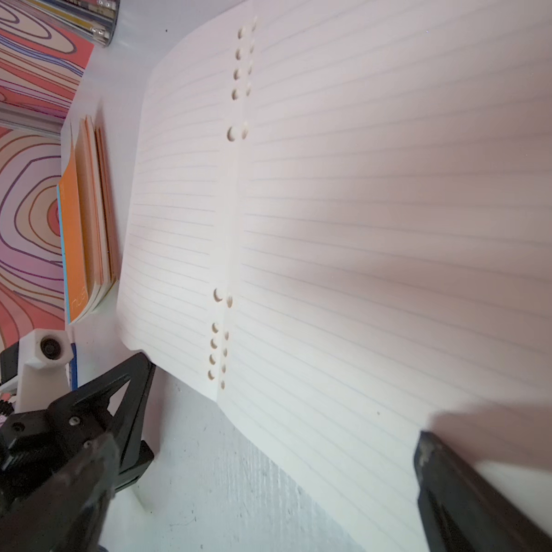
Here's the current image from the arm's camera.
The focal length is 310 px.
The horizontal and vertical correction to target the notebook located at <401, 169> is 4 cm right and 7 cm up.
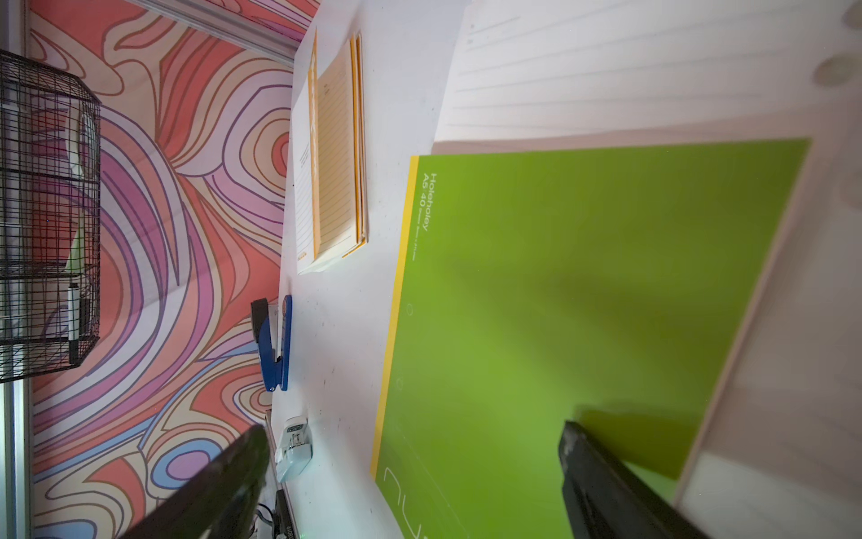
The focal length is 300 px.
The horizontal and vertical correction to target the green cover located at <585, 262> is 6 cm right and 4 cm up.
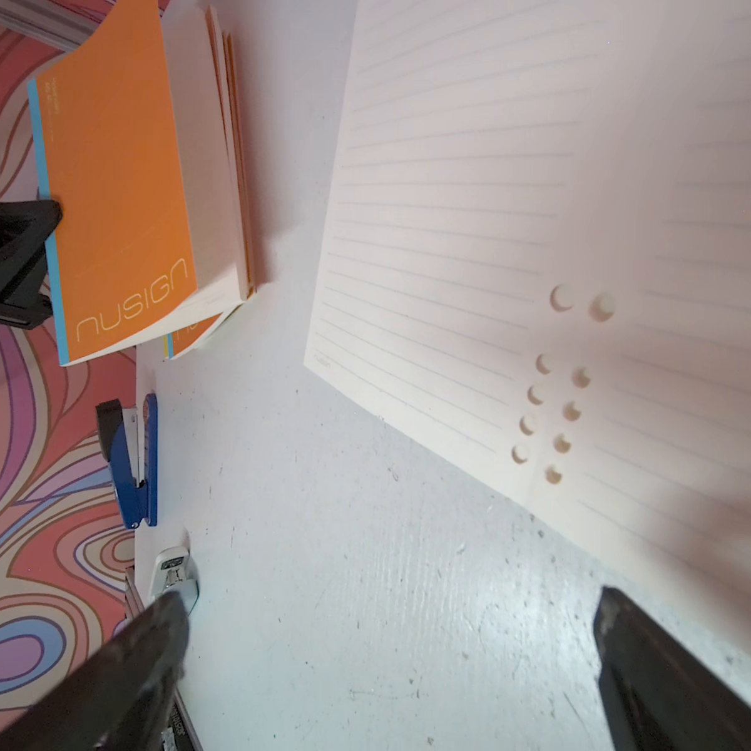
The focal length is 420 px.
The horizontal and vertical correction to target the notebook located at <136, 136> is 17 cm left and 10 cm up.
